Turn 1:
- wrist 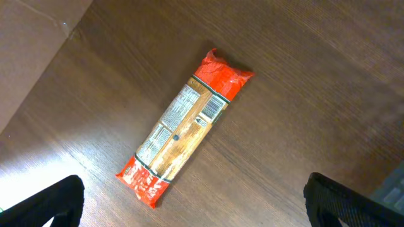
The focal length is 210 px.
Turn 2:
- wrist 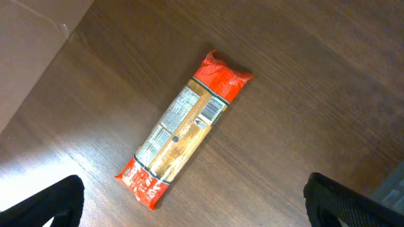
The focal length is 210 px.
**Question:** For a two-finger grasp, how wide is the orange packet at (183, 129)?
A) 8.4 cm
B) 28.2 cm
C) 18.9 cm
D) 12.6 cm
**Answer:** A

